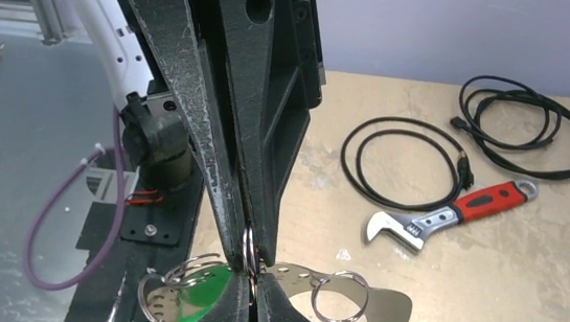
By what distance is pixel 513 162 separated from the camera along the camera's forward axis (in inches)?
25.90

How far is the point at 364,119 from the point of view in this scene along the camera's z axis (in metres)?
0.691

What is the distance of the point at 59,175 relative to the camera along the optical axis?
0.567 m

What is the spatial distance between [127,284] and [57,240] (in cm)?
10.4

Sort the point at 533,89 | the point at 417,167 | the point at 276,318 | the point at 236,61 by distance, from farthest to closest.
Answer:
1. the point at 533,89
2. the point at 417,167
3. the point at 236,61
4. the point at 276,318

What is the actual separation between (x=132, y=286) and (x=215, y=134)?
1.304 ft

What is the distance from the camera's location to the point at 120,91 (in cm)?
45.6

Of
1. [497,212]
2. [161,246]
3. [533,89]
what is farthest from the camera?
[533,89]

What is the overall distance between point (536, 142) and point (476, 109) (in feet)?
0.316

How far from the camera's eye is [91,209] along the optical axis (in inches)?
21.19

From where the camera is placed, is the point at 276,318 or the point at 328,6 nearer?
the point at 276,318

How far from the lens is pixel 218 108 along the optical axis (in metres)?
0.147

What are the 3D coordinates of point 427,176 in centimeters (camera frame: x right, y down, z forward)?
(19.2, 2.1, 62.8)

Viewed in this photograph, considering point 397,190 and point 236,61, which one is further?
point 397,190

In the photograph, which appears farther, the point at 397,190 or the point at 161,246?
the point at 397,190

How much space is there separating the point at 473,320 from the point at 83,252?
44.4 centimetres

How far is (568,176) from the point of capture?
0.645 metres

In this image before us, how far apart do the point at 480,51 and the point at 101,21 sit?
1.885 feet

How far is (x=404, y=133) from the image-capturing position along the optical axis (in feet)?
2.219

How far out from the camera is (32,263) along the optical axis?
0.487 meters

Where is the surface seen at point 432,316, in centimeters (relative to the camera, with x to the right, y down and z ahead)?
(16.2, 17.2, 50.0)

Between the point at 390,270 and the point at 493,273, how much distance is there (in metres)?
0.123

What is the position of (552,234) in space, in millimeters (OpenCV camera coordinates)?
(339, 94, 586)
